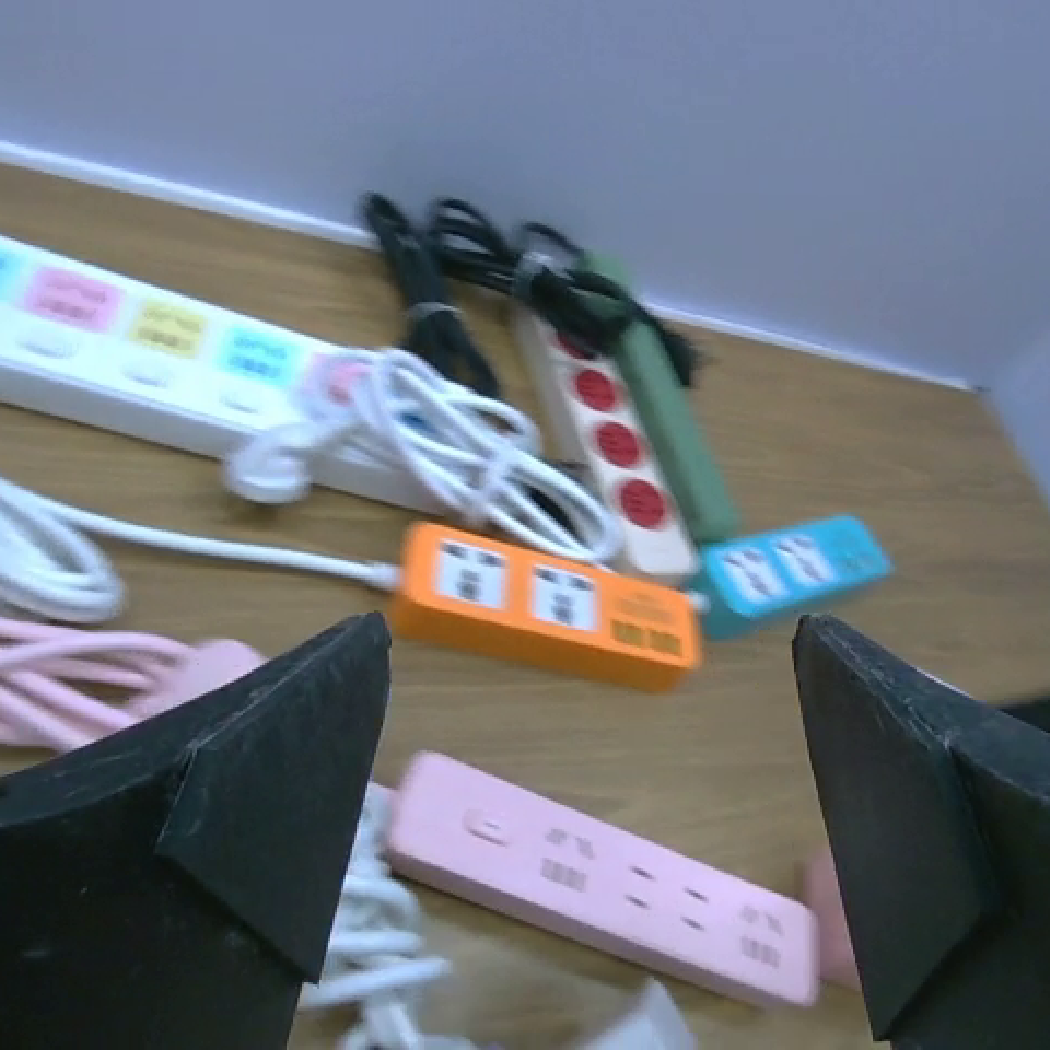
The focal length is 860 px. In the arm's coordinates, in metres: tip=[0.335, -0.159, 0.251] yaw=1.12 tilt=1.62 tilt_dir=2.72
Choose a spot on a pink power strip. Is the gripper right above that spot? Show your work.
Pink power strip: pixel (471, 836)
Going straight down, the gripper lands at: (308, 980)
Error right in the picture ≈ 0.044 m
Error up in the picture ≈ 0.050 m
Picture right, in the arm's axes = (cos(yaw), sin(yaw)) = (cos(1.12), sin(1.12)) = (0.436, 0.900)
Picture up, in the arm's axes = (-sin(yaw), cos(yaw)) = (-0.900, 0.436)
Move = error right * picture right + error up * picture up = 0.044 * (0.436, 0.900) + 0.050 * (-0.900, 0.436) = (-0.026, 0.061) m
New position = tip + move = (0.335, -0.159) + (-0.026, 0.061) = (0.309, -0.098) m
Length of the move = sqrt((-0.026)^2 + 0.061^2) = 0.066 m
Lined up (within 0.02 m)? 0.066 >= 0.02, so no
